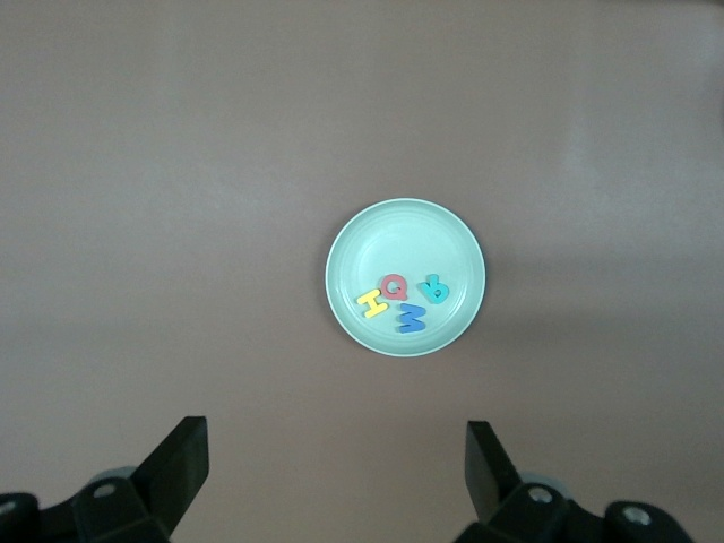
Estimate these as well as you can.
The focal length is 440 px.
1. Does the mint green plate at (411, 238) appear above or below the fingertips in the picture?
The mint green plate at (411, 238) appears above the fingertips in the picture.
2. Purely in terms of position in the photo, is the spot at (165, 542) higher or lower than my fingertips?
In the photo, the spot at (165, 542) appears lower than the fingertips.
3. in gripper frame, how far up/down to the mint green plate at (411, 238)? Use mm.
The TCP, moving up or down in the gripper's frame to center on the mint green plate at (411, 238), needs to go 76 millimetres up.
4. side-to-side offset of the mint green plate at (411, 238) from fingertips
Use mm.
For the mint green plate at (411, 238): 68 millimetres right.
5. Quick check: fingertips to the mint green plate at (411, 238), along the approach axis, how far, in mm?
409 millimetres forward.
